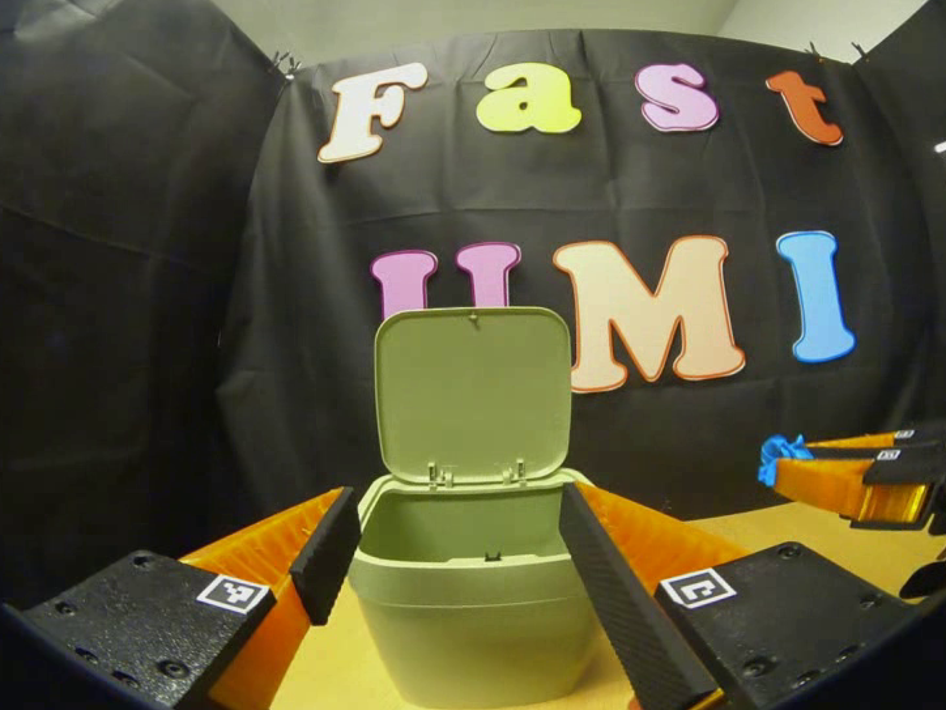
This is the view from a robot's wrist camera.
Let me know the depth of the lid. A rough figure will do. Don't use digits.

thirty-eight centimetres

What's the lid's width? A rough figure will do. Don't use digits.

eighteen centimetres

